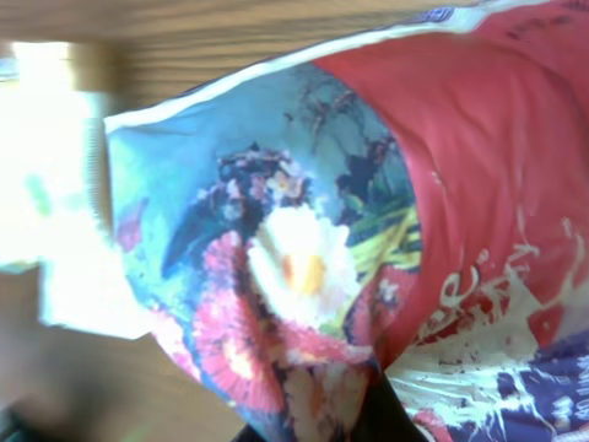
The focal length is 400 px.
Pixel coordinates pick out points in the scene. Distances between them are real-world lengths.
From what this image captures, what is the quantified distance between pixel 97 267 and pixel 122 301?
0.035 m

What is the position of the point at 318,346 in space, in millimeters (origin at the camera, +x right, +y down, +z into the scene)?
(4, 22, 70)

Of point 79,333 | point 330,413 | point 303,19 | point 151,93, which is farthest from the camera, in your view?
point 79,333

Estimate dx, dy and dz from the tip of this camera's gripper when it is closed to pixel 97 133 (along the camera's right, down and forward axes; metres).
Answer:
(-0.121, -0.085, 0.145)

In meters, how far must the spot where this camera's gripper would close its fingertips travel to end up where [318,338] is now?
0.028

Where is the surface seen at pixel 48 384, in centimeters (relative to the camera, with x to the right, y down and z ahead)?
(-25.9, 17.4, 44.5)

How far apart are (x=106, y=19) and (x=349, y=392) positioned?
10.57 inches

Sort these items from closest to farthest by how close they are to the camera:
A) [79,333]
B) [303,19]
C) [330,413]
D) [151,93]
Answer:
[330,413], [303,19], [151,93], [79,333]

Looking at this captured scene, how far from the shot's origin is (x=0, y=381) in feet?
1.674

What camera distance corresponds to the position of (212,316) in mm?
71

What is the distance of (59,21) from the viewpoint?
27.3cm

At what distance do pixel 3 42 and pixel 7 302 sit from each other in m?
0.262

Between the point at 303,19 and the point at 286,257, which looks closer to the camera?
the point at 286,257

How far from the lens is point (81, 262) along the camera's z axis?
10.81 inches

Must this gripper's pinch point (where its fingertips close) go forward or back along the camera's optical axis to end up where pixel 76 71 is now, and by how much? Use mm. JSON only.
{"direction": "forward", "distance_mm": 127}

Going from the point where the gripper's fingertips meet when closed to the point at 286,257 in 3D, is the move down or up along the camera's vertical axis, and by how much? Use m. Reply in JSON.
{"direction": "up", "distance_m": 0.028}

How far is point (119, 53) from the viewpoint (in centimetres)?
25.3

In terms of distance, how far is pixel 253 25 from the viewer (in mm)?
200

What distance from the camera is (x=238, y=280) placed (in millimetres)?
70

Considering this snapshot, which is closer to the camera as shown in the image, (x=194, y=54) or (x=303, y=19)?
(x=303, y=19)

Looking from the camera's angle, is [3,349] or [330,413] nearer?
[330,413]

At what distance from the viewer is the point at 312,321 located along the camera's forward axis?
0.070 metres

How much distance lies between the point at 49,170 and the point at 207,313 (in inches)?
8.31

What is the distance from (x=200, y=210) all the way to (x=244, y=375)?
3.0 cm

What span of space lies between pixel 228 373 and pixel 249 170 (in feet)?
0.117

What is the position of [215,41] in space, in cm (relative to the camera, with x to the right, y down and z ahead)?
(-4.1, -9.5, 21.4)

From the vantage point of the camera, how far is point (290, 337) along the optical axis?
0.230 ft
